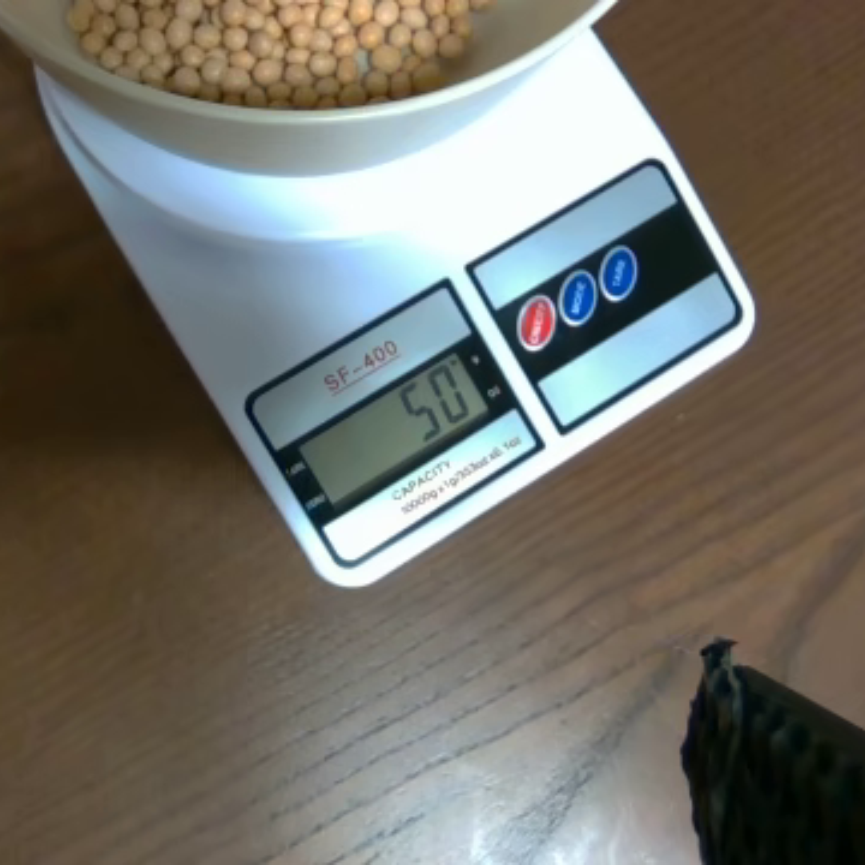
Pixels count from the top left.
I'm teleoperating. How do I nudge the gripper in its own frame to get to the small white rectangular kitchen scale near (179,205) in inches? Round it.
left: 2, up: 1, forward: 5

